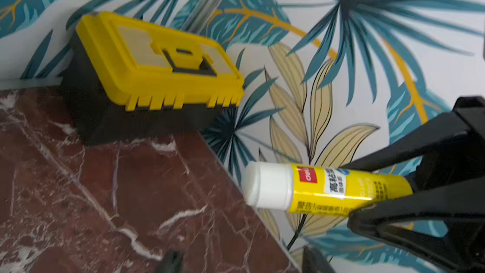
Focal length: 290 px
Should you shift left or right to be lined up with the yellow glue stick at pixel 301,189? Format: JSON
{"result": "right"}
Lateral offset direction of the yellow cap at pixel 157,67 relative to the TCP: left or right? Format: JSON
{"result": "left"}
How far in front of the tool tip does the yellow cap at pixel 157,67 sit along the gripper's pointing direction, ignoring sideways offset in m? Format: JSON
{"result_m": 0.404}
